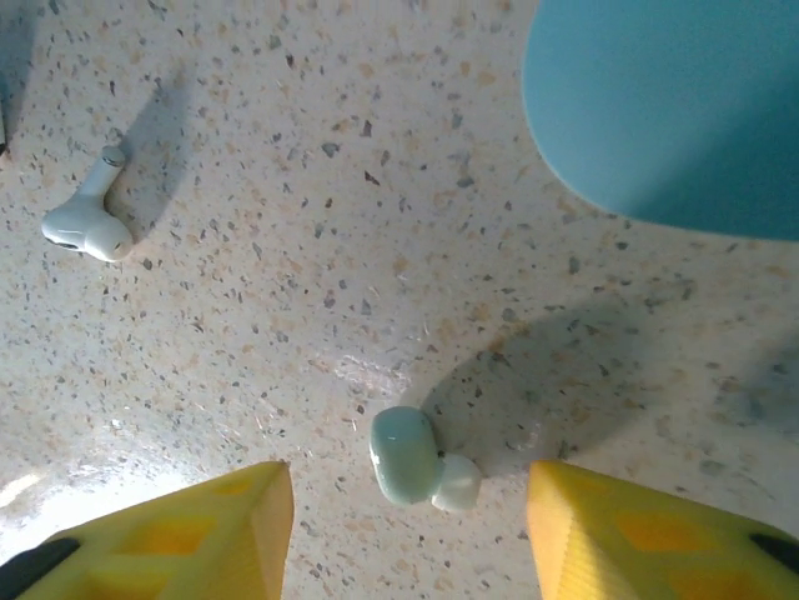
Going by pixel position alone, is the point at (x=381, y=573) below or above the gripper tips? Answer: below
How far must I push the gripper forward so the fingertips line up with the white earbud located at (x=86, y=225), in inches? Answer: 2.4
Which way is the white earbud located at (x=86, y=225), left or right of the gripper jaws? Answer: left
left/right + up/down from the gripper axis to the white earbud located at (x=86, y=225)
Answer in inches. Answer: left by 3.5, then up by 1.3
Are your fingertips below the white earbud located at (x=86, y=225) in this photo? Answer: yes
